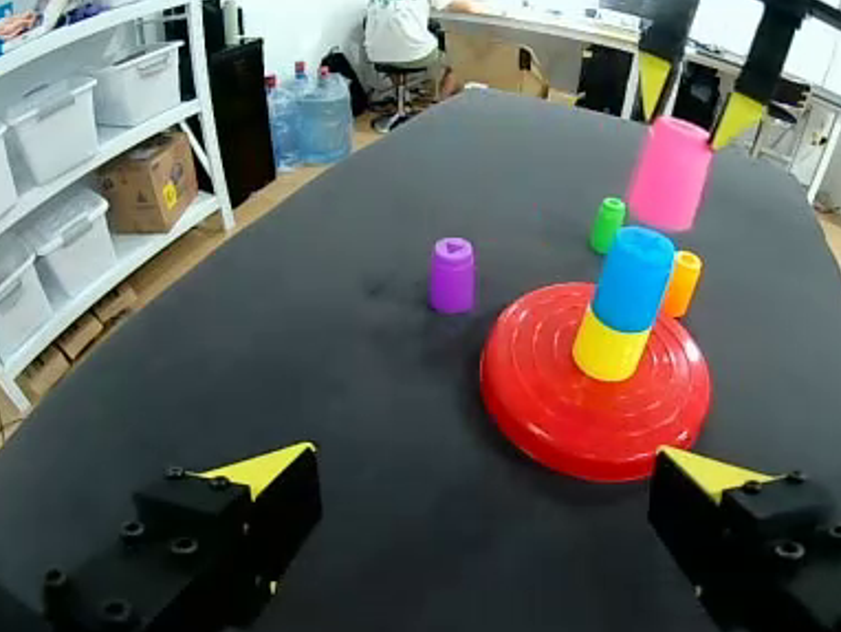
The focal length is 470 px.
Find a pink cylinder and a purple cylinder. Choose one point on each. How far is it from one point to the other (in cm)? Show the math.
Pink cylinder: at (665, 186), depth ≈ 22.3 cm
Purple cylinder: at (454, 267), depth ≈ 35.6 cm
Offset across the image ≈ 12.2 cm
Depth offset = 35.6 − 22.3 = 13.3 cm
Distance = √(offset across the image² + depth offset²) = √(12.2² + 13.3²) = 18.0 cm
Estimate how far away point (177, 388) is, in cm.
28.4
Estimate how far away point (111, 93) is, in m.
1.052
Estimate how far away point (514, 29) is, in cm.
282.7
